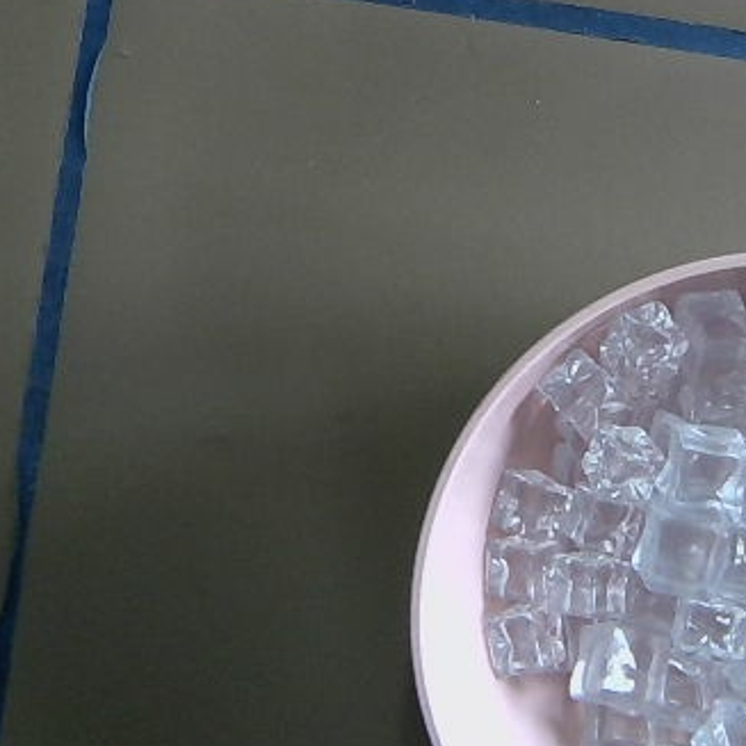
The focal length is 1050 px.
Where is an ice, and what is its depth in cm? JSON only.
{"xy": [521, 637], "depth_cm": 33.2}
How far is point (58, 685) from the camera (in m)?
0.396
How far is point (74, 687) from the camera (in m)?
0.396
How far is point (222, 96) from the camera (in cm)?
38.4
